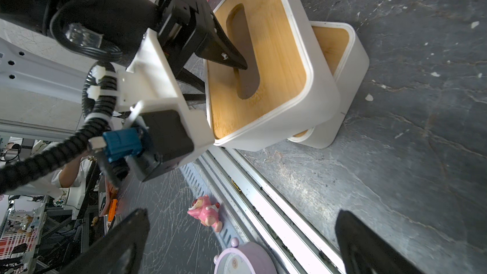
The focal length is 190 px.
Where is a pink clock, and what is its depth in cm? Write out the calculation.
Pixel: (244, 263)
Opposite edges: (214, 259), (271, 259)
Apparent size = 271 - 214 = 57 px
Actual size ≈ 7.6 cm
Depth = focal length · actual size / apparent size = 190 · 7.6 / 57 = 25.3 cm
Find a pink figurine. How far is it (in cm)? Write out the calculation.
Pixel: (201, 210)
Opposite edges: (193, 201), (221, 221)
Apparent size = √((221 - 193)² + (221 - 201)²) = 34 px
Actual size ≈ 5.4 cm
Depth = focal length · actual size / apparent size = 190 · 5.4 / 34 = 30.2 cm
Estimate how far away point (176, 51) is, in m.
0.16
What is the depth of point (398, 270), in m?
0.06
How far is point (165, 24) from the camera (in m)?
0.14
